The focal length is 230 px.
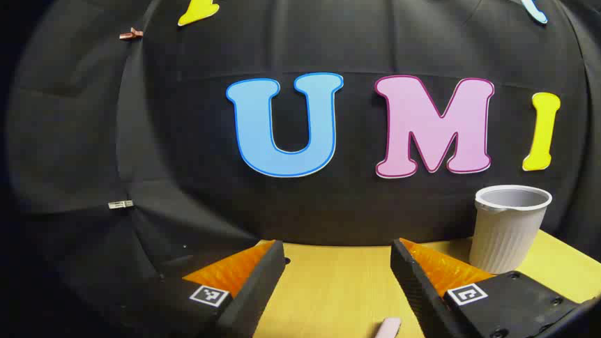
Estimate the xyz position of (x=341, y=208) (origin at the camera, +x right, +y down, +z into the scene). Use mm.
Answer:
(108, 120, 581)

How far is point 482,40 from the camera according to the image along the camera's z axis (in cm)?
35.8

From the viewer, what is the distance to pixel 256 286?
0.094 m

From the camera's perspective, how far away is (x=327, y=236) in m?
0.619

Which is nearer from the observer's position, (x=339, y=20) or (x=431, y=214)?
(x=339, y=20)

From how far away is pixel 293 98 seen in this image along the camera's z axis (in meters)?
0.501

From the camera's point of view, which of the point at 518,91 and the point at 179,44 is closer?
the point at 518,91

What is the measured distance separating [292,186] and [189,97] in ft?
1.320

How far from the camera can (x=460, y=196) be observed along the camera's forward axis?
0.512 m

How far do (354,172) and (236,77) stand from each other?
40.6 cm

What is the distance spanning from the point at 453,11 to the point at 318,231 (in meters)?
0.817

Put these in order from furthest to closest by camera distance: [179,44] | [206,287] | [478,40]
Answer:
[179,44] → [478,40] → [206,287]

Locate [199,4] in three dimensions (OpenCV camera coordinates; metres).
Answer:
(-0.355, -0.563, 0.466)

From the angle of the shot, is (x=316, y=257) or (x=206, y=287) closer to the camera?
(x=206, y=287)

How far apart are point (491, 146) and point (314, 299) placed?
0.642 metres

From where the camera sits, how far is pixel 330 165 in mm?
542

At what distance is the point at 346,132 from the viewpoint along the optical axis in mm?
507

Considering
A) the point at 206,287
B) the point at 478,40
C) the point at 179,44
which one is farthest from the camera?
the point at 179,44

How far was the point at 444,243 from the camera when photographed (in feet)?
1.861

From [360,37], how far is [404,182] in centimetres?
42.6

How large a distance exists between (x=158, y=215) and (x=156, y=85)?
0.445 m

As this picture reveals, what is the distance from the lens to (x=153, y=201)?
565 millimetres

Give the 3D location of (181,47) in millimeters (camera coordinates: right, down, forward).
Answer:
(-377, -392, 507)
